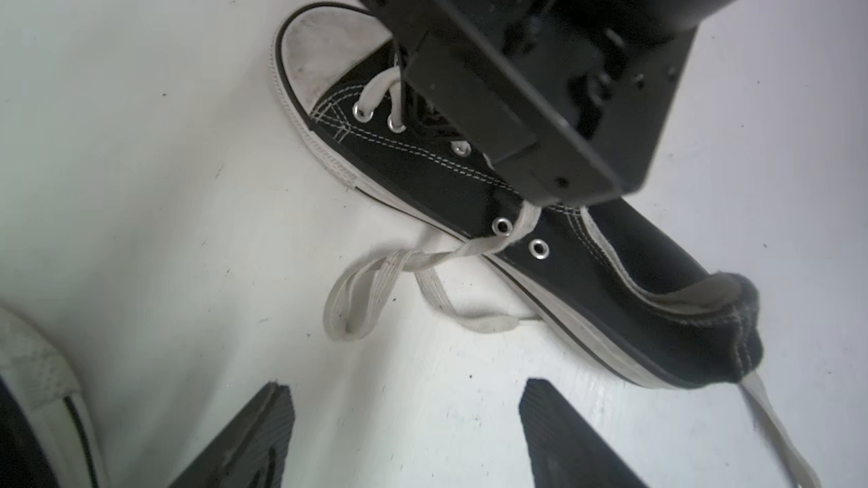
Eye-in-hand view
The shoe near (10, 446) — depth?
11.8 cm
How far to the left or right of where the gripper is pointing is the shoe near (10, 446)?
left 13.7 cm
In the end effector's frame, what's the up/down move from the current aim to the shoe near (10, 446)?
down 3.5 cm
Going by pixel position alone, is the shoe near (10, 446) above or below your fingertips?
below
